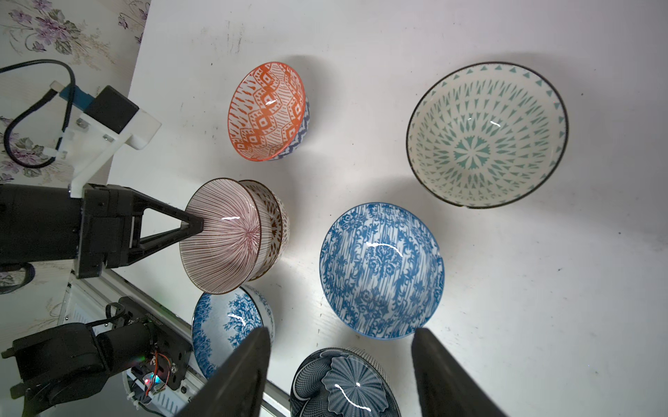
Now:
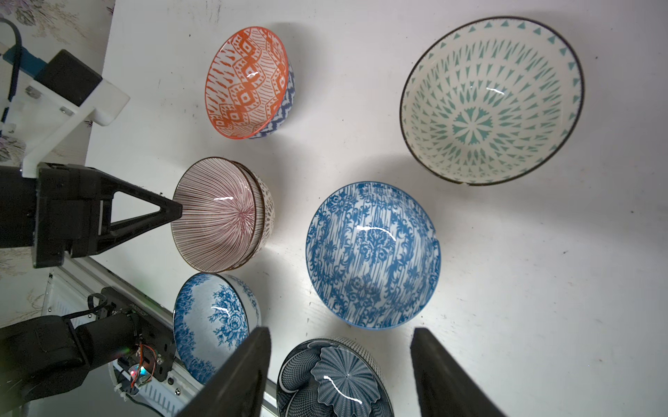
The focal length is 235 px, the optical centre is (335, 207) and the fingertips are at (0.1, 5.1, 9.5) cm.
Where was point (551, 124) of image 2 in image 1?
[541, 154]
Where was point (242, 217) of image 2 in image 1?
[249, 237]
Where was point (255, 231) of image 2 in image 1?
[260, 251]
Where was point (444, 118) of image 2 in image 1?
[446, 145]
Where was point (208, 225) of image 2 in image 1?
[216, 245]
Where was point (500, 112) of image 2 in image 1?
[497, 141]
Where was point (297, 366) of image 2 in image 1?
[309, 375]
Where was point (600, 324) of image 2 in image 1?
[595, 337]
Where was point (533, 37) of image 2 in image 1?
[523, 79]
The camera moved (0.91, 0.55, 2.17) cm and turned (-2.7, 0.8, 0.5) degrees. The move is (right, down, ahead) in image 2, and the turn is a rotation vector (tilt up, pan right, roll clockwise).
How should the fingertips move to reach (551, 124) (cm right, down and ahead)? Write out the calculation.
In image 1: (541, 154)
Lens distortion: small
With the camera's turn undone = (541, 154) rotated by (2.7, -0.8, -0.5) degrees = (537, 141)
Parallax in y = 141 − 124 = 17 px
Pixels from centre = 141 − 207 = -66 px
Depth = (focal length × move down − pixels from centre × move ahead) ÷ parallax = (235 × 0.55 − (-66) × 2.17) ÷ 17 = (129.25 − (-143.22)) ÷ 17 = 272.47 ÷ 17 = 16.0 cm
Right of the camera ≈ 14.8 cm
Down from the camera ≈ -5.3 cm
Offset = (right, down, depth) − fingertips = (14.8, -5.3, 16.0) − (0.1, 5.1, 9.5) = (14.7, -10.4, 6.5) cm
Between the fingers? no
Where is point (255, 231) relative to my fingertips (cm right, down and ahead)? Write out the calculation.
In image 1: (260, 251)
Lens distortion: small
With the camera's turn undone = (260, 251) rotated by (2.7, -0.8, -0.5) degrees = (257, 240)
Parallax in y = 240 − 231 = 9 px, too small to triangulate
Depth by eye ≈ 23.1 cm
Right of the camera ≈ -7.9 cm
Down from the camera ≈ 2.2 cm
Offset = (right, down, depth) − fingertips = (-7.9, 2.2, 23.1) − (0.1, 5.1, 9.5) = (-8.0, -2.9, 13.6) cm
Between the fingers? no
